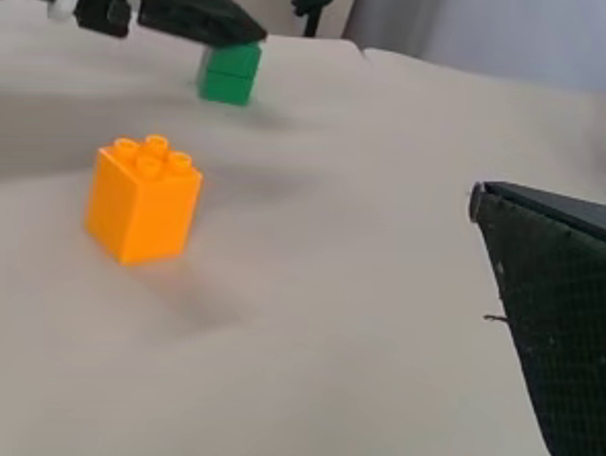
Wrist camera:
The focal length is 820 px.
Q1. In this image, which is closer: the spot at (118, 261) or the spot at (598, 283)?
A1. the spot at (598, 283)

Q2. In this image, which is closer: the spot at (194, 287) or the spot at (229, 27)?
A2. the spot at (194, 287)

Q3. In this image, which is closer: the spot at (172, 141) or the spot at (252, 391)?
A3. the spot at (252, 391)

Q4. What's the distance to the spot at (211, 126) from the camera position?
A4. 454 millimeters

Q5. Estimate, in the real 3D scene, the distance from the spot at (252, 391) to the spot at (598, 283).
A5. 203 millimeters

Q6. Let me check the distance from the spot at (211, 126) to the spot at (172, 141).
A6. 39 millimeters

